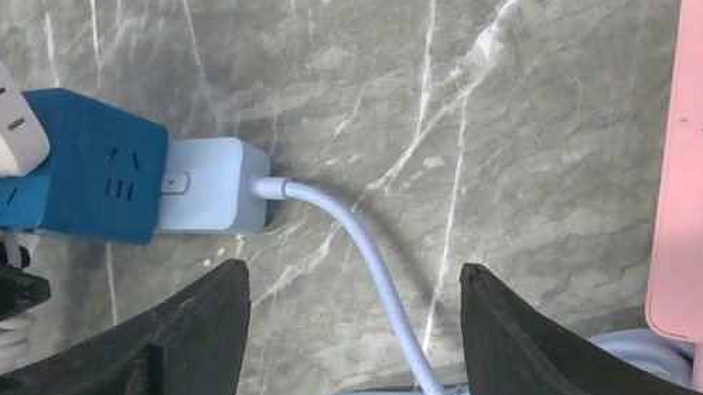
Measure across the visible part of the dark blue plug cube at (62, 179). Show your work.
Physical span ≈ 5.7 cm
Opposite edges: (55, 233), (75, 94)
Apparent span = √((75 − 55)² + (233 − 94)²) = 140 px
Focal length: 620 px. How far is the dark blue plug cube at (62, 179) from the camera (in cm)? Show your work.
Depth = focal length × physical span ÷ apparent span = 620 × 5.7 ÷ 140 = 25.2 cm
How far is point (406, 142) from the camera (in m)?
0.278
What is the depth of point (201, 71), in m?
0.332
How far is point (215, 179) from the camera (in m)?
0.282
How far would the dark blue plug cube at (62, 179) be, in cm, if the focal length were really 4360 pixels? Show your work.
Depth = focal length × physical span ÷ apparent span = 4360 × 5.7 ÷ 140 = 177.5 cm
